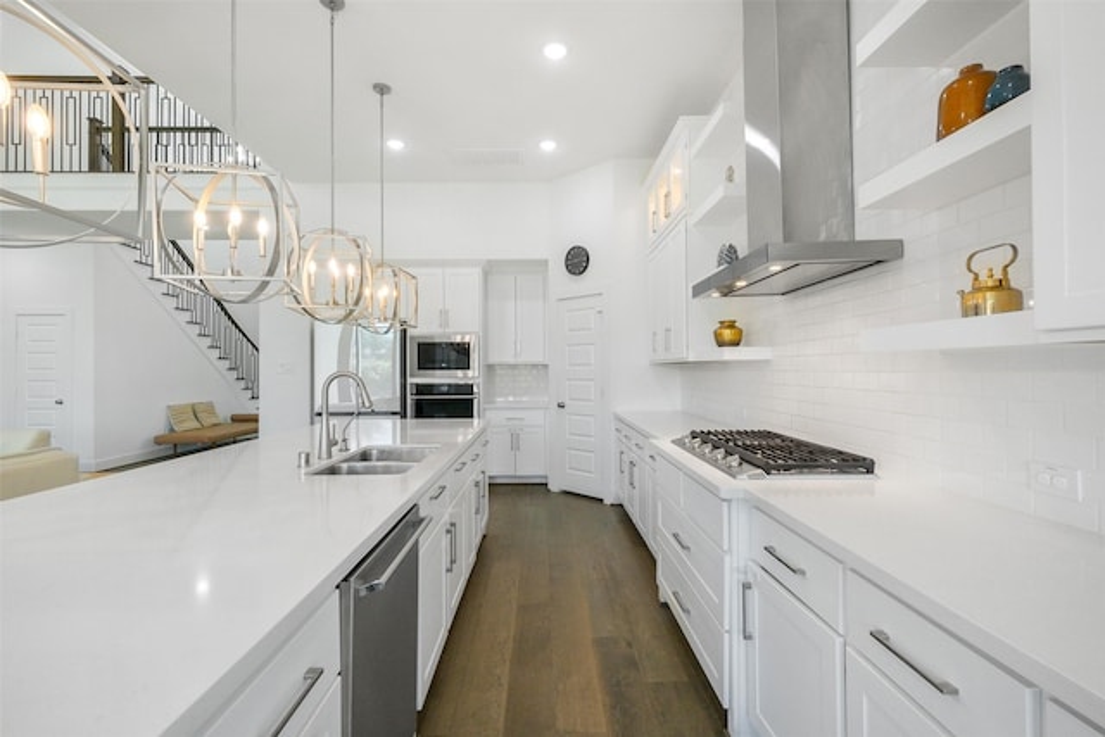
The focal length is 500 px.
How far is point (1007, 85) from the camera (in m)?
1.155
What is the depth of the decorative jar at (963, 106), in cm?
128.4
